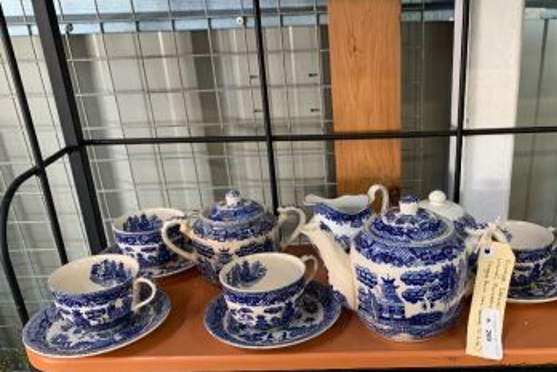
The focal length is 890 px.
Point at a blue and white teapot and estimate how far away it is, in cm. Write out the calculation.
Location: (400, 270)
Endpoints: (303, 231), (466, 283)
Apparent size = sqrt((466 - 303)**2 + (283 - 231)**2) = 171 px
Physical size ~ 16.1 cm
Distance = focal length * physical size / apparent size = 890 * 16.1 / 171 = 83.8 cm
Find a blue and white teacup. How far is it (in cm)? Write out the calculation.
Location: (98, 291)
Endpoints: (53, 295), (154, 284)
Apparent size = sqrt((154 - 53)**2 + (295 - 284)**2) = 102 px
Physical size ~ 10.0 cm
Distance = focal length * physical size / apparent size = 890 * 10.0 / 102 = 87.3 cm
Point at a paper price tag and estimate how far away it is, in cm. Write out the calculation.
Location: (490, 300)
Endpoints: (482, 356), (498, 242)
Apparent size = sqrt((498 - 482)**2 + (356 - 242)**2) = 115 px
Physical size ~ 11.2 cm
Distance = focal length * physical size / apparent size = 890 * 11.2 / 115 = 86.7 cm
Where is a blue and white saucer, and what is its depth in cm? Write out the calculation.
Location: (92, 340)
Endpoints: (23, 342), (167, 316)
Apparent size = sqrt((167 - 23)**2 + (342 - 316)**2) = 146 px
Physical size ~ 14.5 cm
Distance = focal length * physical size / apparent size = 890 * 14.5 / 146 = 88.4 cm
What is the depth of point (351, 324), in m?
0.90
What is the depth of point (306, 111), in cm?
113.1
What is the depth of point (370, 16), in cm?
99.9
